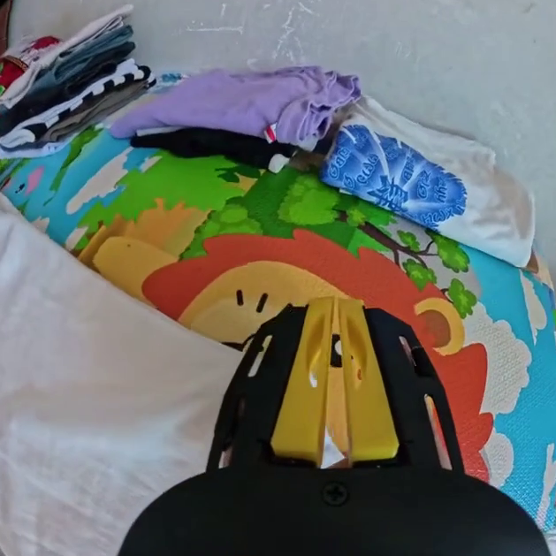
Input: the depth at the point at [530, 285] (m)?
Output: It's 0.35 meters away.
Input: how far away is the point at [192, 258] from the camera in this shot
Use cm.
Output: Around 34 centimeters.
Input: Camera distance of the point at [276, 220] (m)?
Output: It's roughly 0.38 meters from the lens.
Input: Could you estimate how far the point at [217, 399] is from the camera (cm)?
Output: Estimated at 22 centimeters.
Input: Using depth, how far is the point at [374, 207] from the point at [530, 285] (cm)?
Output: About 39 centimeters.
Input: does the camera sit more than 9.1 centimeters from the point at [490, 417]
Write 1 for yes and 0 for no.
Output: 1
